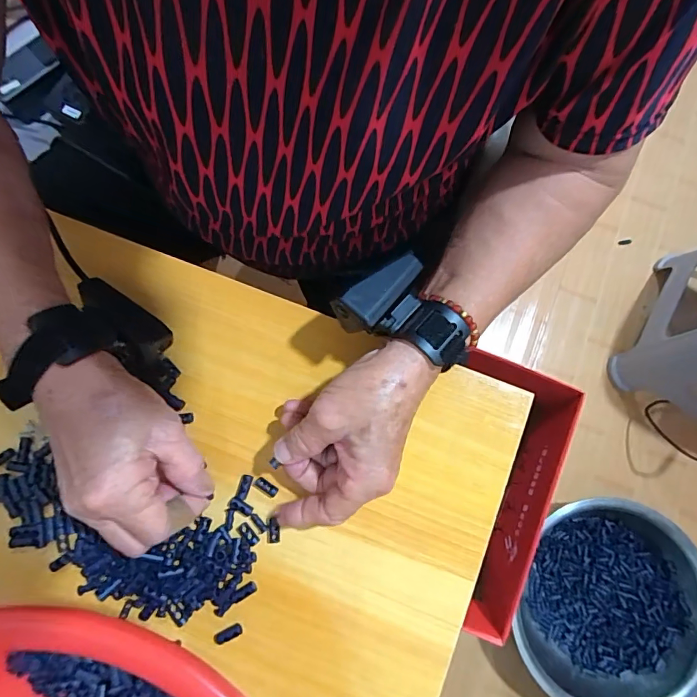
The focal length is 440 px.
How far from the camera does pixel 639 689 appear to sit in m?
0.743

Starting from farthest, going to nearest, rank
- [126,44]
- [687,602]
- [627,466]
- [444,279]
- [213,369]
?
[627,466], [687,602], [213,369], [444,279], [126,44]

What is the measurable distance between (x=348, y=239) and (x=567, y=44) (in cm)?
21.0

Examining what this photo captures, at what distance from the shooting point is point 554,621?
0.802 metres

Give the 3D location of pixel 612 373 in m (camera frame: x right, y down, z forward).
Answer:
(0.520, 0.049, 0.873)

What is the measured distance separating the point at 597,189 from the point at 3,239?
0.391 metres

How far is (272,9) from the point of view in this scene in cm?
21.7

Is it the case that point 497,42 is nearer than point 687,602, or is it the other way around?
point 497,42

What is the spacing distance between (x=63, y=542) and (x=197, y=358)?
173 mm

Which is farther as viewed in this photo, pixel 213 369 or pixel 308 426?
pixel 213 369

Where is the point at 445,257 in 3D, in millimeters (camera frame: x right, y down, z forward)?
(75, -71, 342)

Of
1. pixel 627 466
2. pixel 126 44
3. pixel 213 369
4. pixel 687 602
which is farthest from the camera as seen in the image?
pixel 627 466

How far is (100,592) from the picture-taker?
0.334 m

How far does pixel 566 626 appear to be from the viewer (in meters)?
0.798

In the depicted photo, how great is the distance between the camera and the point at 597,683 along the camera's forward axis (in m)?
0.765

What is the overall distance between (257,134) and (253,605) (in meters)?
0.340

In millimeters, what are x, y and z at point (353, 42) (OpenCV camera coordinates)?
(2, -152, 219)

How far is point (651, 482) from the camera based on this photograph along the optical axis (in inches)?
33.61

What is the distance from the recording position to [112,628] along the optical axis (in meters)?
0.237

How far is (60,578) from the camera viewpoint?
13.38 inches

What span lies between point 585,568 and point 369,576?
65.3cm

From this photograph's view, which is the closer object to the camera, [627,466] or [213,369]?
[213,369]

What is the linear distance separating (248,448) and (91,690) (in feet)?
0.637
